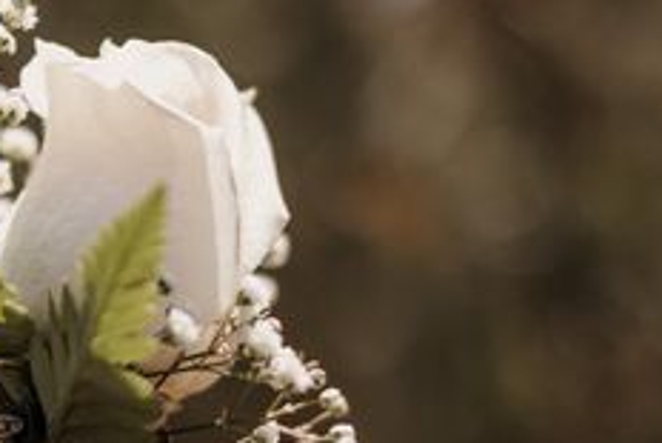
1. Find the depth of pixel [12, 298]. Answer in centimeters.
approx. 45.2 cm
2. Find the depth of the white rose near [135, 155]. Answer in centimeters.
approx. 45.2 cm
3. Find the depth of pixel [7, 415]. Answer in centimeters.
approx. 47.0 cm
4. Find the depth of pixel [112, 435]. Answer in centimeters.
approx. 45.8 cm
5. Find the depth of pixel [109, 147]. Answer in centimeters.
approx. 45.3 cm
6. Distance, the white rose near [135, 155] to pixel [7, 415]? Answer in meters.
approx. 0.050 m
